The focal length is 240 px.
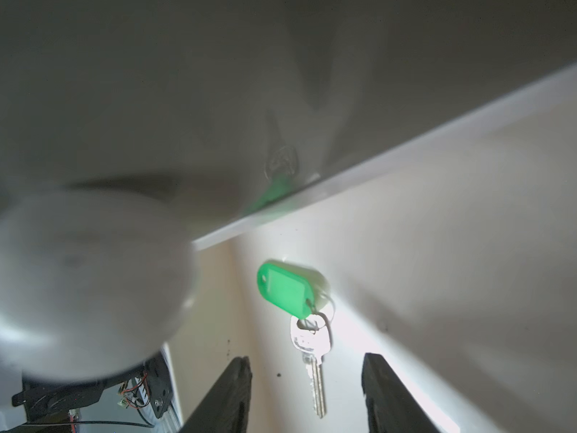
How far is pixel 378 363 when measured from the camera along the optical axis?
82 mm

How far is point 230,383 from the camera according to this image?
0.073 m

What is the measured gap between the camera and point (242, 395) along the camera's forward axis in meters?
0.079

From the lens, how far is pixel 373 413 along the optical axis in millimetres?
79

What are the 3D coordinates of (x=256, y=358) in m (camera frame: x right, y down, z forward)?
(-0.023, 0.096, 0.172)

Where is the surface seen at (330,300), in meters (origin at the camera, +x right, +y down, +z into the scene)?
(0.024, 0.046, 0.142)

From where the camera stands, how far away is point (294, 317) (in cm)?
15.4

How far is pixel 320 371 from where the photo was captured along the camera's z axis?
14.8cm

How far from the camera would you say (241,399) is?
3.03 inches

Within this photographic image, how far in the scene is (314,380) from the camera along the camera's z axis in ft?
0.493

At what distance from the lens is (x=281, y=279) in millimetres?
153
